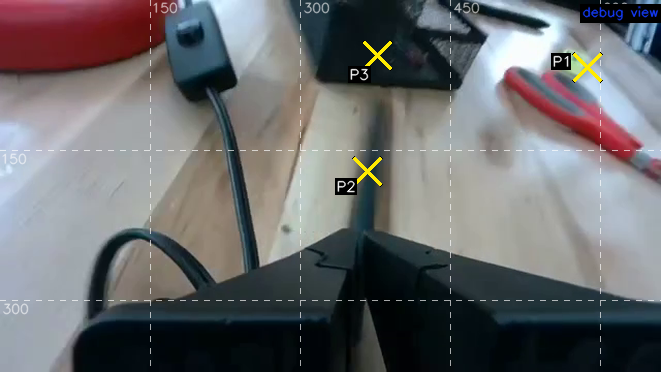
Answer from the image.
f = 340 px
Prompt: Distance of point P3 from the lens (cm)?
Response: 20.5 centimetres

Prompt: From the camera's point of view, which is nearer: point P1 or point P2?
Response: point P2

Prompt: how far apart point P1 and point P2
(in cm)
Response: 31.2 centimetres

